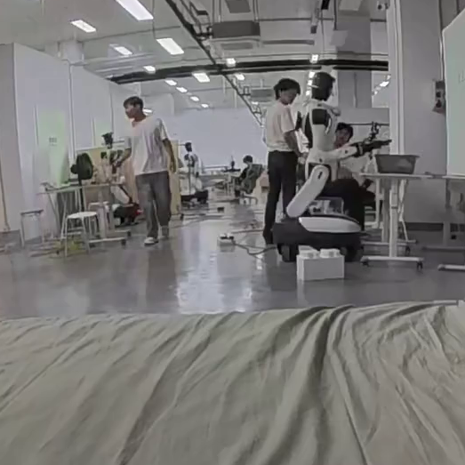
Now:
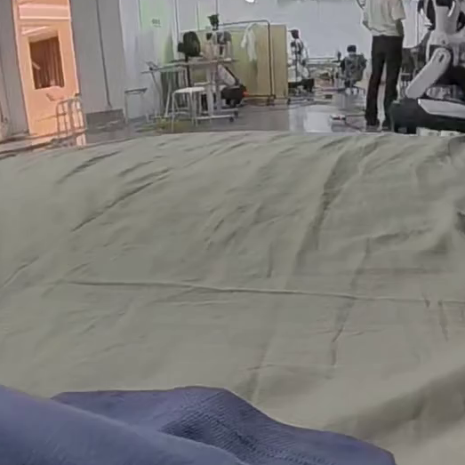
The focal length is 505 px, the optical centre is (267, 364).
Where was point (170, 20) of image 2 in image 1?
[67, 137]
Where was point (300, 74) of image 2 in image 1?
[193, 186]
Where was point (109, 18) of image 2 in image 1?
[8, 136]
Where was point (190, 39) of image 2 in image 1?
[83, 161]
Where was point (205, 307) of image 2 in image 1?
out of view
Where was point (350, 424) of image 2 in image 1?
out of view
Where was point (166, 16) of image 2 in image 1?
[63, 133]
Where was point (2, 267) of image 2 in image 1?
out of view
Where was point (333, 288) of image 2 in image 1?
out of view
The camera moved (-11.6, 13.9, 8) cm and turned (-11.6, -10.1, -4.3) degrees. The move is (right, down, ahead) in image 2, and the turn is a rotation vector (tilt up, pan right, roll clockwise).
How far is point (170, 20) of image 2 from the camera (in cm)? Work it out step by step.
In image 1: (67, 137)
Lens distortion: too large to triangulate
Depth by eye: about 620.9 cm
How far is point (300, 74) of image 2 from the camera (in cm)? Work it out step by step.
In image 1: (193, 186)
Lens distortion: too large to triangulate
Depth by eye: about 610.6 cm
